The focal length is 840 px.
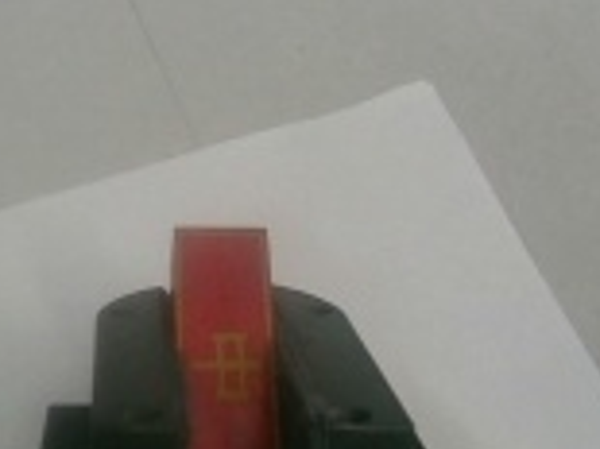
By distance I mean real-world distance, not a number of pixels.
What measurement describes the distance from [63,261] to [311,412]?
0.07 m

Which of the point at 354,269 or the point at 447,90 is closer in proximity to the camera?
the point at 354,269

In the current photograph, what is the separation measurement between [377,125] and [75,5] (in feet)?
0.21

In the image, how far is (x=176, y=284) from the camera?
0.09 m

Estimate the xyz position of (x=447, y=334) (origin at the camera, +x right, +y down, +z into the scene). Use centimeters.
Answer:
(2.3, 1.8, 14.0)

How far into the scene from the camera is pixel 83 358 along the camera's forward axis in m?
0.13

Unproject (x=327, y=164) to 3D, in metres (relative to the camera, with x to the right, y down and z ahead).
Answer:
(0.004, -0.010, 0.153)

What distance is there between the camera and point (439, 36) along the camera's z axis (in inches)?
6.74

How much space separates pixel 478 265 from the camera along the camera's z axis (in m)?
0.15

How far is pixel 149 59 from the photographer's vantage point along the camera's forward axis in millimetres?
160

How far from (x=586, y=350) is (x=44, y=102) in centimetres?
10.1

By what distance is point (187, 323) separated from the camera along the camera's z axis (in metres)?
0.09

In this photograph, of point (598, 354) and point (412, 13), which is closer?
point (598, 354)

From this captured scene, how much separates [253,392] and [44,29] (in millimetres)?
102

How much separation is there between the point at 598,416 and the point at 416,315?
0.101 feet

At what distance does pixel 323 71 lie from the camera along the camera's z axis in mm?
164

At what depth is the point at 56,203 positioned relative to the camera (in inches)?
5.59

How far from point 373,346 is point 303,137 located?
0.134 ft

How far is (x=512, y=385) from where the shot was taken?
137 millimetres

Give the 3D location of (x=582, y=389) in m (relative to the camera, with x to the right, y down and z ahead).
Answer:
(0.043, 0.026, 0.139)
